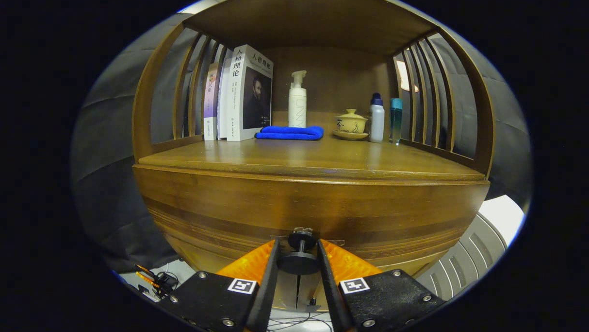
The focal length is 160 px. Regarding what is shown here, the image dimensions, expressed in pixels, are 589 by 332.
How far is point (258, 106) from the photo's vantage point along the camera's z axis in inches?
14.28

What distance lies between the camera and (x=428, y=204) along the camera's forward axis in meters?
0.112

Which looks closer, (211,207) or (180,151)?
(211,207)

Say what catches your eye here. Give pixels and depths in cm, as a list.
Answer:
- closed drawer (313, 206): 12.3 cm
- table (294, 160): 14.5 cm

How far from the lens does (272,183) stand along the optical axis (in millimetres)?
121

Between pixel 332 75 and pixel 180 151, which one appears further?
pixel 332 75

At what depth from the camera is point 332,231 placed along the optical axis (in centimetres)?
12.8

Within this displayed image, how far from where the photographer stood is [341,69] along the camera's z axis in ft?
1.320

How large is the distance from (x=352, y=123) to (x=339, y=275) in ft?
1.116

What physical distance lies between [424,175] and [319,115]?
39.4cm

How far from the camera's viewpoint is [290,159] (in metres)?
0.149

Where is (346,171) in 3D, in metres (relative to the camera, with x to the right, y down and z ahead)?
(0.041, 0.005, 0.121)

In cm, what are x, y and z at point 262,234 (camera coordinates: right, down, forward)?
(-3.1, 7.4, 13.6)

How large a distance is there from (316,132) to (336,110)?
191 millimetres

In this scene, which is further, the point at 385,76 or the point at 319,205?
the point at 385,76

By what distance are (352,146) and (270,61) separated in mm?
388

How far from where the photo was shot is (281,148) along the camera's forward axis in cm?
21.0

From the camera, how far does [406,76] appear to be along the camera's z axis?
31.3cm
